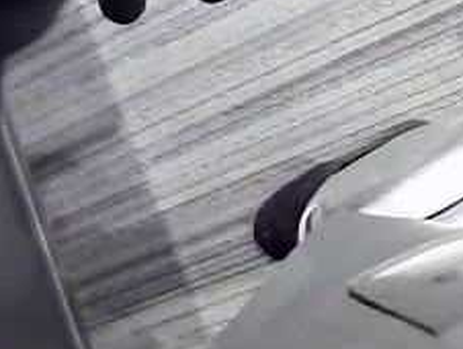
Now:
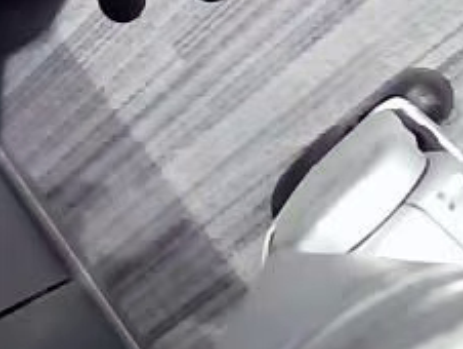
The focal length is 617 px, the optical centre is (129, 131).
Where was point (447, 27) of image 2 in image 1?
[401, 4]
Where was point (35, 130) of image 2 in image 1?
hidden
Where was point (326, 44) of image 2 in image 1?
out of view
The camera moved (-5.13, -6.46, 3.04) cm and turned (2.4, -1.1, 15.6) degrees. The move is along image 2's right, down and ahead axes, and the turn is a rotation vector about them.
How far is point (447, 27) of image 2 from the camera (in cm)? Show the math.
Match in image 1: (401, 4)
Lens distortion: small
With the camera's turn undone = (401, 4) rotated by (-2.4, 1.1, -15.6) degrees = (372, -40)
Disparity in x = 372 − 447 = -75 px
Pixels from centre = 372 − 129 = 243 px
Depth = (focal length × move right − pixels from centre × move ahead) / disparity = (617 × (-5.13) − 243 × 3.04) / (-75) = (-3165.21 − 738.72) / (-75) = -3903.93 / (-75) = 52.1 cm
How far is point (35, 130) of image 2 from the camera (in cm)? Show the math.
Match in image 1: hidden, so can't triangulate
Depth ≈ 66.6 cm
